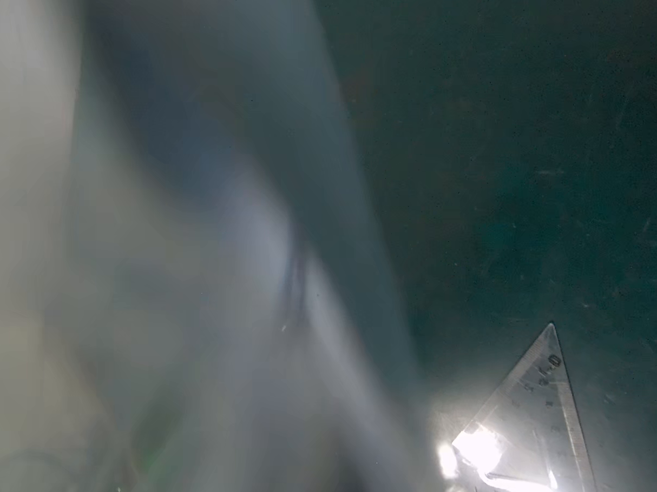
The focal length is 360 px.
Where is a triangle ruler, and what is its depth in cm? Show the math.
Pixel: (520, 471)
Opposite edges: (444, 467), (581, 433)
Size in the image = √((581 − 444)² + (467 − 433)²) = 141 px
Physical size ≈ 6.5 cm
Distance = focal length × physical size / size in the image = 360 × 6.5 / 141 = 16.6 cm
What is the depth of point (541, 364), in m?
0.16
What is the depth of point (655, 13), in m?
0.14
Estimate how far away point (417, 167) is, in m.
0.20
